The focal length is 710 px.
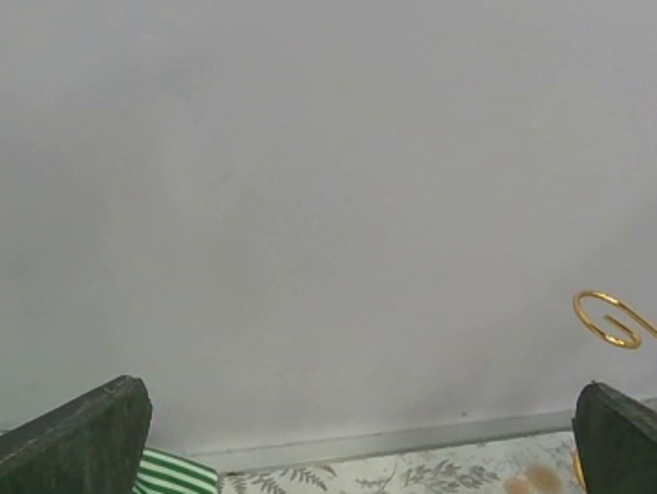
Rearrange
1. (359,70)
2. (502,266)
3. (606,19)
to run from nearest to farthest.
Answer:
1. (359,70)
2. (606,19)
3. (502,266)

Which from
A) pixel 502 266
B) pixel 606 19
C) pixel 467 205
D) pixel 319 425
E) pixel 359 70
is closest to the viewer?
pixel 359 70

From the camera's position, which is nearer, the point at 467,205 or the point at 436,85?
the point at 436,85

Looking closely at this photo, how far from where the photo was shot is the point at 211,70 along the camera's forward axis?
401 mm

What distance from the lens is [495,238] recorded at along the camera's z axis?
0.58 m

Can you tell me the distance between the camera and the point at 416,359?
0.65 metres

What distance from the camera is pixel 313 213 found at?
19.37 inches

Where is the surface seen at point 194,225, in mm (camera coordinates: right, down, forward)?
(-85, -13, 465)

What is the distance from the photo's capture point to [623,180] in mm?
586

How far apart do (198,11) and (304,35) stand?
2.38 inches

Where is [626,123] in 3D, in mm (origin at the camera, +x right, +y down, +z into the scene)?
(230, -95, 543)

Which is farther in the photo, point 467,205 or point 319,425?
point 319,425

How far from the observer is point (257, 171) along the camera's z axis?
17.86 inches

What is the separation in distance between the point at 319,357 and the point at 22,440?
0.50 m

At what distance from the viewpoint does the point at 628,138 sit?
1.820ft

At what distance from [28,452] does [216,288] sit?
1.337 feet

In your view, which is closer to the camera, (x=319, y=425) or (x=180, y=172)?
(x=180, y=172)

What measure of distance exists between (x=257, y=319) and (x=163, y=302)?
76 mm

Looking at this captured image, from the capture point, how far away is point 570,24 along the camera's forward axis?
18.27 inches

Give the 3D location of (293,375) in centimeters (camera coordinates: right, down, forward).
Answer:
(-2.9, 11.1, 60.4)

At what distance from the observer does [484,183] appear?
530 millimetres

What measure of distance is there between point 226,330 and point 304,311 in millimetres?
62

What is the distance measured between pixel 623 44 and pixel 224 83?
0.913ft
